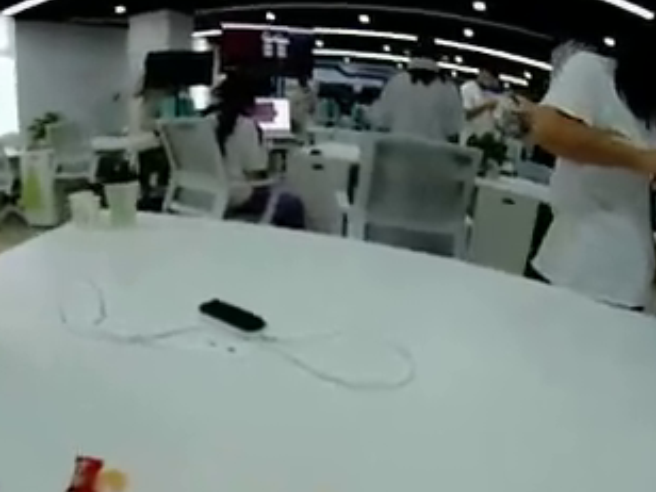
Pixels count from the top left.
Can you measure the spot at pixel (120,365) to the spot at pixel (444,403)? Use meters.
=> ~0.417 m
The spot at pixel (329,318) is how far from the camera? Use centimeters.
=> 70.8 cm.
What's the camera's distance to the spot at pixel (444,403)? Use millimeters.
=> The camera is 524 mm from the spot at pixel (444,403).
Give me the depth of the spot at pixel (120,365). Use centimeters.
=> Depth: 52.0 cm.
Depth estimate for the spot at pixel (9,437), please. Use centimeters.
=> The spot at pixel (9,437) sits about 36.2 cm away.
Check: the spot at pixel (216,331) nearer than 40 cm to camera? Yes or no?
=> No.
